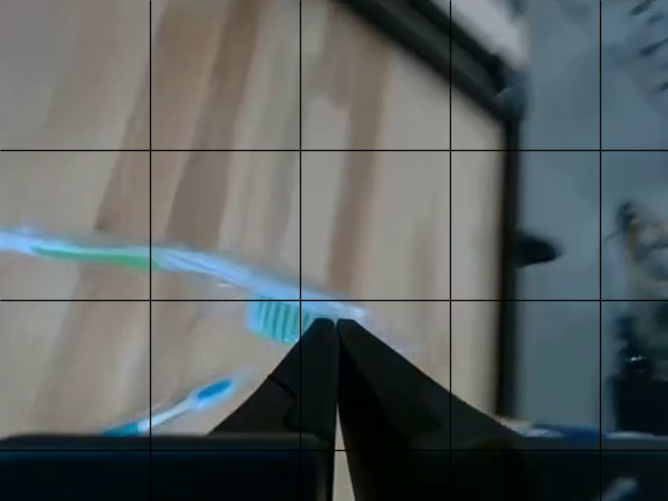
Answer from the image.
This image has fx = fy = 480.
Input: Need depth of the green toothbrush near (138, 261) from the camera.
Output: 11.1 inches
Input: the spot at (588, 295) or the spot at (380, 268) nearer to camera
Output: the spot at (380, 268)
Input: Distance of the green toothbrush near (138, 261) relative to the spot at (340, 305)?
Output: 6.5 inches
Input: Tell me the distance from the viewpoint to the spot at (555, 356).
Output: 88.2 inches
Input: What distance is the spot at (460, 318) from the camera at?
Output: 18.8 inches
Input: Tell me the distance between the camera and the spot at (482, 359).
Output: 19.3 inches
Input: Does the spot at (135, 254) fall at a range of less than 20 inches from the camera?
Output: yes
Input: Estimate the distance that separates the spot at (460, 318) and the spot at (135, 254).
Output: 12.6 inches
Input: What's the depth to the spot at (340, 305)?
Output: 15.0 inches
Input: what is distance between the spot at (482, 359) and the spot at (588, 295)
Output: 92.0 inches
